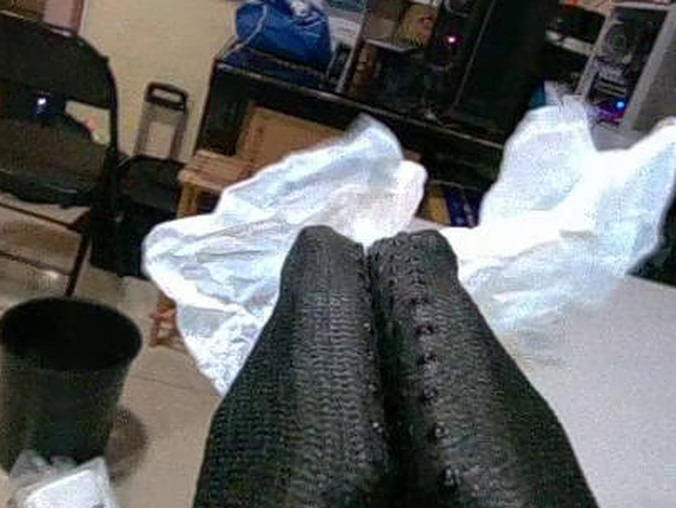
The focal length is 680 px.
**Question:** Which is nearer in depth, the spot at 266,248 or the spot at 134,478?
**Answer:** spot at 266,248

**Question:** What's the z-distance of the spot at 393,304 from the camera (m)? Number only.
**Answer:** 0.075

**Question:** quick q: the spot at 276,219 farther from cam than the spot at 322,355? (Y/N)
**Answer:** Y

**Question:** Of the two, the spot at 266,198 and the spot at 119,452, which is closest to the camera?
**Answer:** spot at 266,198

